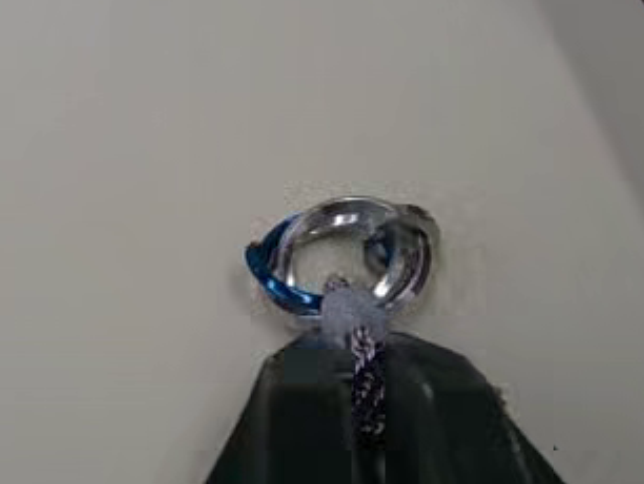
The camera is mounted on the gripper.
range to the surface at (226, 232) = 5in.
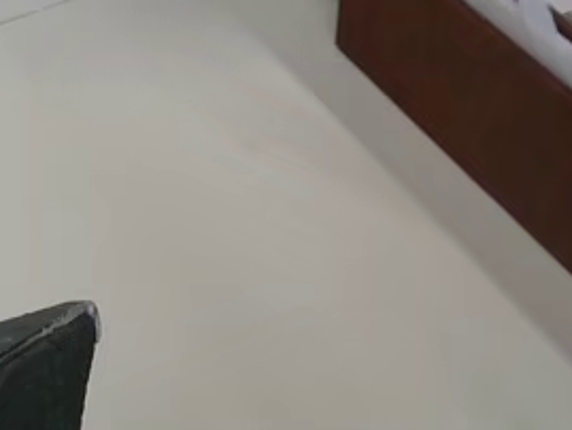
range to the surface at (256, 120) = 11in.
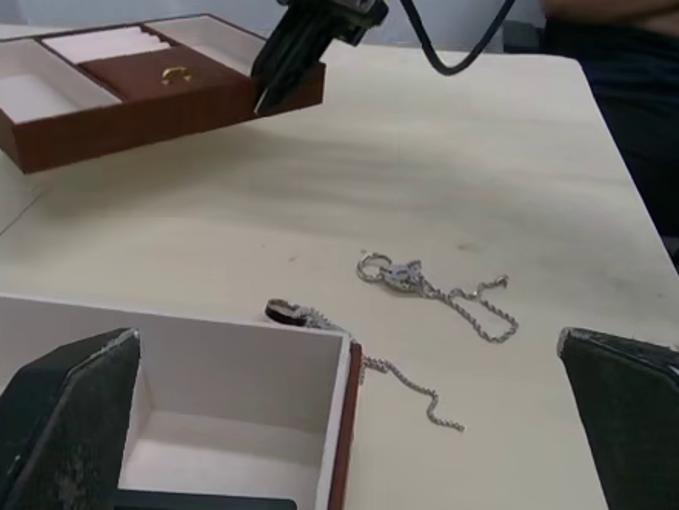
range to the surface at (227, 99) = 15in.
